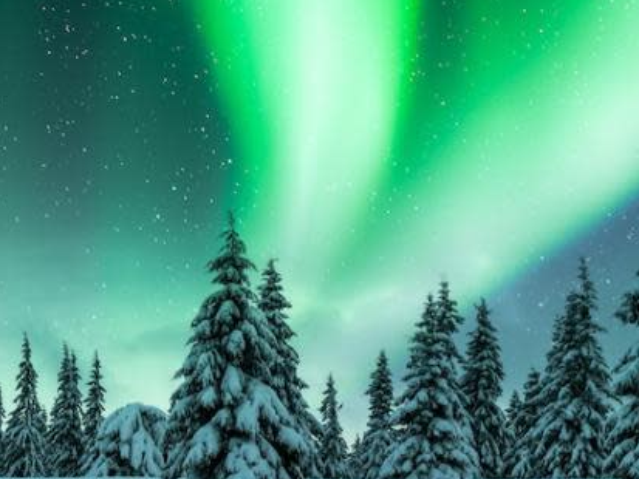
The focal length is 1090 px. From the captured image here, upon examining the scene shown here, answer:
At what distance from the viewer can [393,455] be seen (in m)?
60.3

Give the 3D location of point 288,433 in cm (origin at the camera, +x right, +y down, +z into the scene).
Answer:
(-104, 619, 3586)

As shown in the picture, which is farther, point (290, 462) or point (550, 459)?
point (550, 459)

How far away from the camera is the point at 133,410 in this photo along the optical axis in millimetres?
64368

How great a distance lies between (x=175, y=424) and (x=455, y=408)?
27.0 meters

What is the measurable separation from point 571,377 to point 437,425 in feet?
28.5

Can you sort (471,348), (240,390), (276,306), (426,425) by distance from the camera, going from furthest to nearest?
(471,348) → (426,425) → (276,306) → (240,390)

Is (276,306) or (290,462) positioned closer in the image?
(290,462)

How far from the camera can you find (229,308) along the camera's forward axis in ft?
123

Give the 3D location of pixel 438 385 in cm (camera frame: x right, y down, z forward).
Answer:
(637, 783, 6090)

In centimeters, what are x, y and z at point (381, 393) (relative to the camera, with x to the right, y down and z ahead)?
(429, 1083, 7964)

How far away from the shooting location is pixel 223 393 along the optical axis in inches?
1432

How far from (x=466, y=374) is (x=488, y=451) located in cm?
478

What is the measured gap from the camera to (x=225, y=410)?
36.1 meters

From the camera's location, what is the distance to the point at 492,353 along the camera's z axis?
7112 cm

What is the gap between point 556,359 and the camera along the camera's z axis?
6467cm

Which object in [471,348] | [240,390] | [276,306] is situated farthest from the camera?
[471,348]

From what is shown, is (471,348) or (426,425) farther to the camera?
(471,348)

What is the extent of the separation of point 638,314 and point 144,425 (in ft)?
123

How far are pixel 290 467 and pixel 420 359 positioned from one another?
2586 centimetres

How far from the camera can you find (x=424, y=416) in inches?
2383

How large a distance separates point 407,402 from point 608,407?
1128 centimetres

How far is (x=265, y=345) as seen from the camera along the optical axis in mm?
37651
